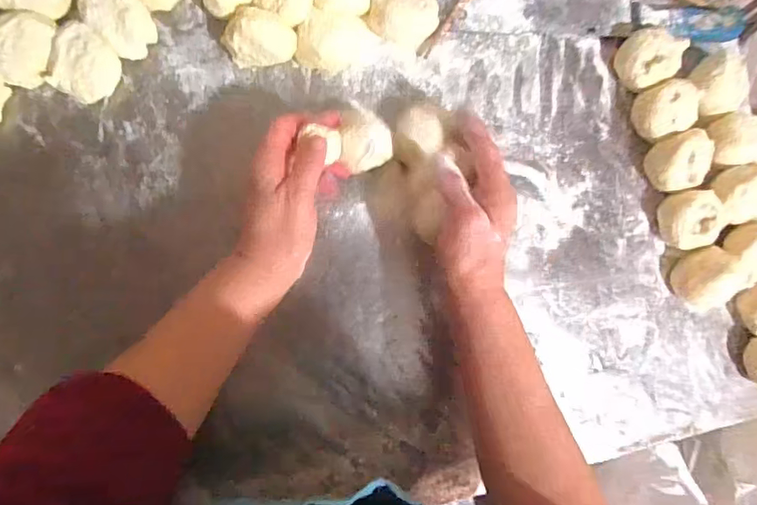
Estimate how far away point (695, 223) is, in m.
0.46
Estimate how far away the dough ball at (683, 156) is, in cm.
47.2
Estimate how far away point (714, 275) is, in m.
0.45
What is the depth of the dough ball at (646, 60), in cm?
46.9
